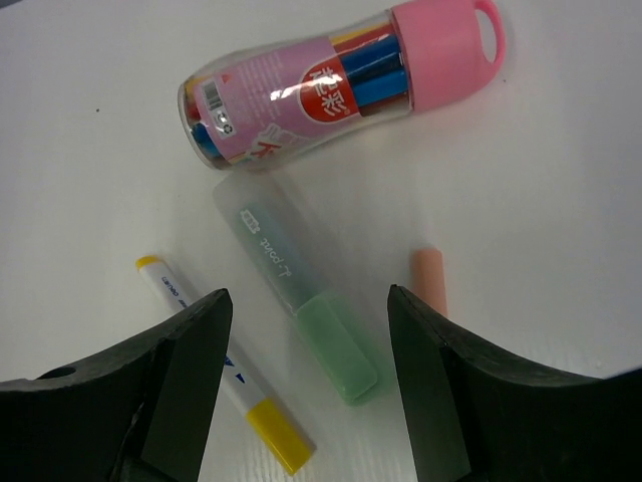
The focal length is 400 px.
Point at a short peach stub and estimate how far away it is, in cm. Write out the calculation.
Location: (429, 279)
Edge pixels: (412, 283), (445, 281)
Size in the image = √((445 − 412)² + (283 − 281)²) = 33 px
Actual size ≈ 1.3 cm
Depth = focal length × actual size / size in the image = 400 × 1.3 / 33 = 15.8 cm
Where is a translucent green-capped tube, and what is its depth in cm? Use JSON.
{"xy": [296, 301], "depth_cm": 16.6}
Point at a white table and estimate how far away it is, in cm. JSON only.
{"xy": [562, 202], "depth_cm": 15.7}
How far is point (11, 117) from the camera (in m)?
0.26
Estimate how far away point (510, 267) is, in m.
0.16
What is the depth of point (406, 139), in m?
0.18
